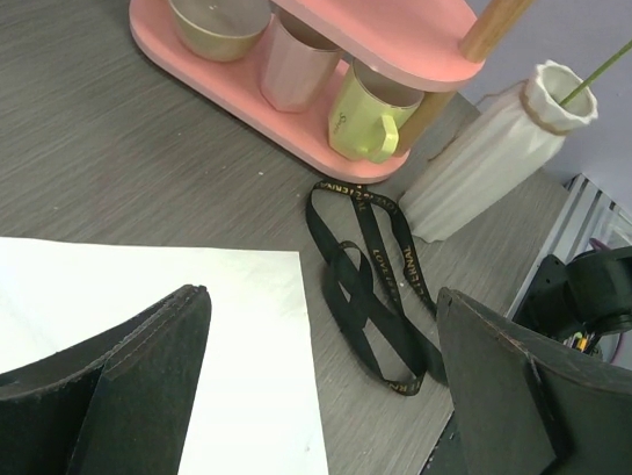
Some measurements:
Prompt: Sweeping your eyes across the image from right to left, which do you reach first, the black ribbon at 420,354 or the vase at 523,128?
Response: the vase

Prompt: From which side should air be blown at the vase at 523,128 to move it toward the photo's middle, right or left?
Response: right

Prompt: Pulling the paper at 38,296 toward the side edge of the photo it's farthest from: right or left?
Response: right

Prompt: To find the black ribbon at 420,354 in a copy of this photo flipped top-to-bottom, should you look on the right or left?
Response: right

